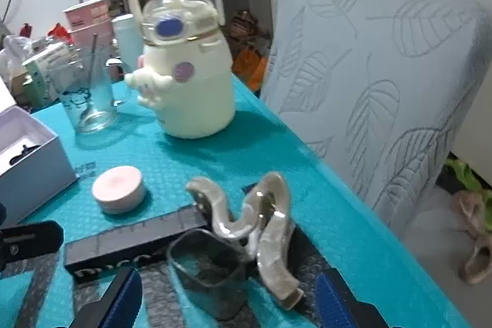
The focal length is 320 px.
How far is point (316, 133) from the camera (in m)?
0.455
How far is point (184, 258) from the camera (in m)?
0.198
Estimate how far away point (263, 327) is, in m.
0.181
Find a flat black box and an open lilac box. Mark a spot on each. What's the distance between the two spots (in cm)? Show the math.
Flat black box: at (137, 239), depth ≈ 22.9 cm
Open lilac box: at (30, 166), depth ≈ 28.2 cm
Gap in the image plane ≈ 15.1 cm
Depth gap = 28.2 - 22.9 = 5.3 cm
Straight-line distance = sqrt(gap in the image plane^2 + depth gap^2) = sqrt(15.1^2 + 5.3^2) = 16.0 cm
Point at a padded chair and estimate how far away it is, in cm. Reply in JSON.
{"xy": [378, 57], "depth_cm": 34.4}
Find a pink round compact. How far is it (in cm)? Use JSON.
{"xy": [119, 188], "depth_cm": 27.6}
